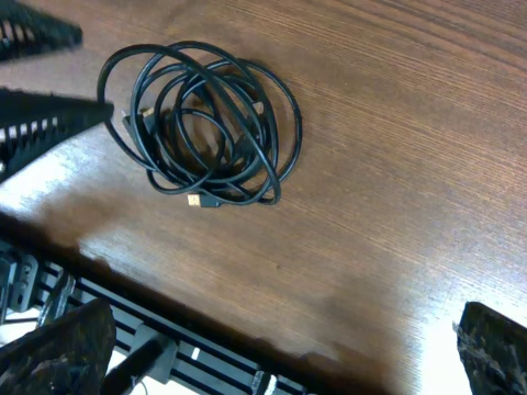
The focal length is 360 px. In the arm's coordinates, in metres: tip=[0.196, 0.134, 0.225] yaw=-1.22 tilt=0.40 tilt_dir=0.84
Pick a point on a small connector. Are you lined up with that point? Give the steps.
Small connector: pixel (199, 201)
Where the gripper would land: (340, 216)
Gap right in the image ≈ -0.137 m
Gap up in the image ≈ 0.011 m
Image right, in the arm's axes = (cos(yaw), sin(yaw)) = (cos(-1.22), sin(-1.22)) = (0.344, -0.939)
Image up, in the arm's axes = (-sin(yaw), cos(yaw)) = (0.939, 0.344)
Move = gap right * image right + gap up * image up = -0.137 * (0.344, -0.939) + 0.011 * (0.939, 0.344) = (-0.037, 0.132) m
Target = tip + move = (0.196, 0.134) + (-0.037, 0.132) = (0.159, 0.266) m
Length of the move = sqrt((-0.037)^2 + 0.132^2) = 0.137 m
Lined up (within 0.02 m)? 0.137 >= 0.02, so no
